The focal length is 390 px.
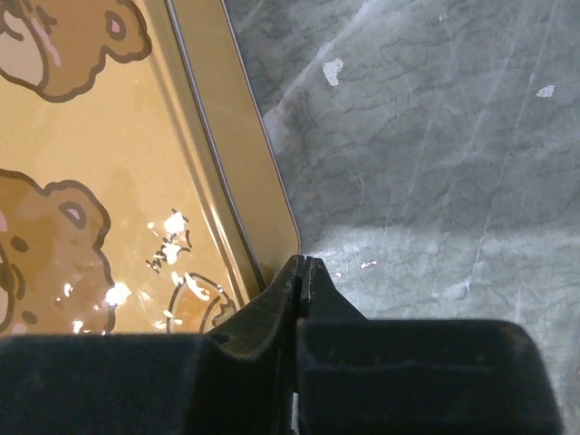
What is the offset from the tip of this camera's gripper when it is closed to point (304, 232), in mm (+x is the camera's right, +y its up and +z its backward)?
(0, 11, -27)

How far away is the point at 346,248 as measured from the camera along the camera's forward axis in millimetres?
173

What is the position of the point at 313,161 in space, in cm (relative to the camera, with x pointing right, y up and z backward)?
(1.0, 2.3, -16.3)

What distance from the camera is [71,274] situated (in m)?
0.131

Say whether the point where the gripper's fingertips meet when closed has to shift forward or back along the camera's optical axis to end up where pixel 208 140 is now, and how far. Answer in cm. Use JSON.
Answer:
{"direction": "back", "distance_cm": 3.3}

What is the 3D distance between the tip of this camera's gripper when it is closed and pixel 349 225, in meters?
0.031

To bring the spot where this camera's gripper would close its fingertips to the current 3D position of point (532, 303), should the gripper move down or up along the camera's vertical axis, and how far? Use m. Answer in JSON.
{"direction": "down", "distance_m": 0.018}

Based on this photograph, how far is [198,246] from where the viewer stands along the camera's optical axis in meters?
0.117

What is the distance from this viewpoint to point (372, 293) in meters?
0.177

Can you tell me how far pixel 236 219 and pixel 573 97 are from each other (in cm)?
12.3

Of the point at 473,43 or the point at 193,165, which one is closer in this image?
the point at 193,165

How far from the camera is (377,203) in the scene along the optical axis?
0.162m

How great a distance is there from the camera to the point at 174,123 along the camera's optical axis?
0.108 m

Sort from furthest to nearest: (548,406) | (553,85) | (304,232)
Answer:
(304,232), (553,85), (548,406)

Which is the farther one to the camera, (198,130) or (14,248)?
(14,248)

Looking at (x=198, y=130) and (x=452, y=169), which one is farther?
(x=452, y=169)

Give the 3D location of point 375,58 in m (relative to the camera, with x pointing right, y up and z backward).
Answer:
(0.032, 0.059, -0.143)

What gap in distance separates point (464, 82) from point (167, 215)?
0.365 ft

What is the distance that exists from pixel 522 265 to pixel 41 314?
18.0cm

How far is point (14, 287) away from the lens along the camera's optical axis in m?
0.139

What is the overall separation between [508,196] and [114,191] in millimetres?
138

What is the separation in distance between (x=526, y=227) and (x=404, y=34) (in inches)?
3.45

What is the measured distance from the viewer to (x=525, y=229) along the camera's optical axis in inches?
5.83

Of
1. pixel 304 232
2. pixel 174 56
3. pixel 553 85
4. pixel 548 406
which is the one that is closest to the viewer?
pixel 548 406

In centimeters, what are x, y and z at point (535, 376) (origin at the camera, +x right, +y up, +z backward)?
(2.0, -1.3, -3.0)

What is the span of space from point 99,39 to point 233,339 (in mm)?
84

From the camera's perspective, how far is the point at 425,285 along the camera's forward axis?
0.551 ft
